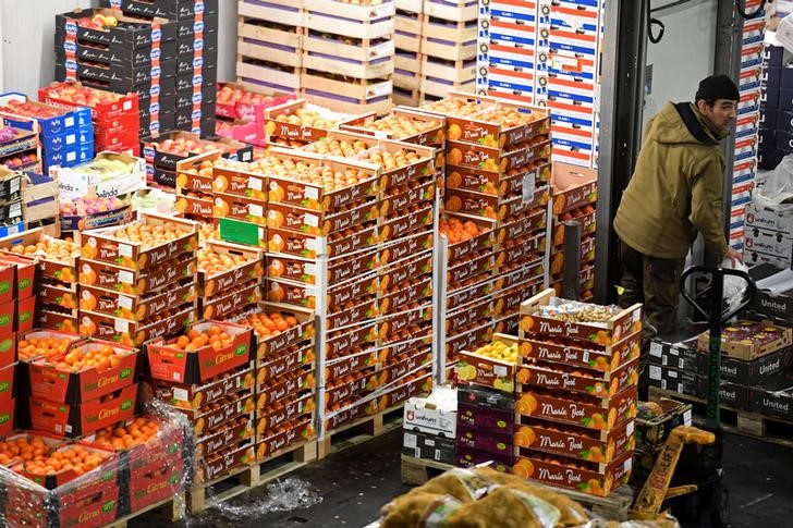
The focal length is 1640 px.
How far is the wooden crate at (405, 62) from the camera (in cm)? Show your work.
Edges: (393, 61), (420, 61)
Actual size ≈ 28.1 cm
Apparent size = 420 - 393 = 27 px
Depth = focal length · actual size / apparent size = 1640 · 28.1 / 27 = 1706.8 cm
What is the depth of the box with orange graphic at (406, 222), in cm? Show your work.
Edges: (379, 236), (434, 214)
Actual size ≈ 41.4 cm
Apparent size = √((434 - 379)² + (236 - 214)²) = 59 px
Depth = focal length · actual size / apparent size = 1640 · 41.4 / 59 = 1150.8 cm
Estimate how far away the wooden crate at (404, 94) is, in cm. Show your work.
Edges: (392, 94), (420, 94)
Actual size ≈ 29.7 cm
Apparent size = 420 - 392 = 28 px
Depth = focal length · actual size / apparent size = 1640 · 29.7 / 28 = 1739.6 cm
